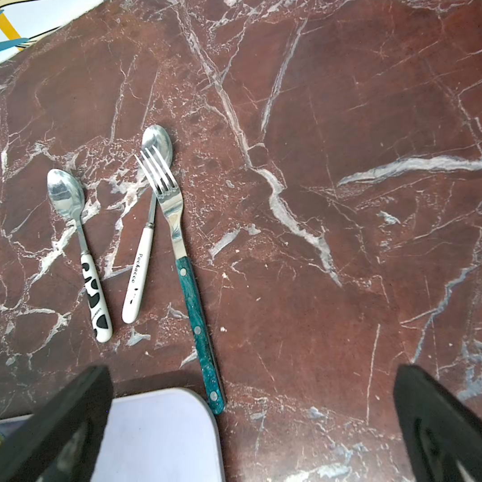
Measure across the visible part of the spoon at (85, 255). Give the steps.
Physical size ≈ 17.2 cm
Endpoints: (57, 169), (112, 334)
Size in the image = √((112 - 57)² + (334 - 169)²) = 174 px
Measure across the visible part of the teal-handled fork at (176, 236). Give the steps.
Physical size ≈ 21.1 cm
Endpoints: (151, 150), (224, 396)
Size in the image = √((224 - 151)² + (396 - 150)²) = 257 px
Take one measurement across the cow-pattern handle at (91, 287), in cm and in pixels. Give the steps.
Physical size ≈ 8.4 cm
Endpoints: (82, 254), (106, 341)
Size in the image = √((106 - 82)² + (341 - 254)²) = 90 px
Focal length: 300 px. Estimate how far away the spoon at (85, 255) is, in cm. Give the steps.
Distance = focal length · physical size / size in the image = 300 · 17.2 / 174 = 29.7 cm
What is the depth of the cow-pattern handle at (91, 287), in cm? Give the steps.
Distance = focal length · physical size / size in the image = 300 · 8.4 / 90 = 28.0 cm
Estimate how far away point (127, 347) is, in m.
0.273
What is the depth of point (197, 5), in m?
0.344
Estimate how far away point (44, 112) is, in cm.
39.0
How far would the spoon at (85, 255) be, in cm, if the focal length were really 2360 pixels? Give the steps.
Distance = focal length · physical size / size in the image = 2360 · 17.2 / 174 = 233.3 cm
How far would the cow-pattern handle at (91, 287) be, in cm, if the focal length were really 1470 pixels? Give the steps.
Distance = focal length · physical size / size in the image = 1470 · 8.4 / 90 = 137.2 cm
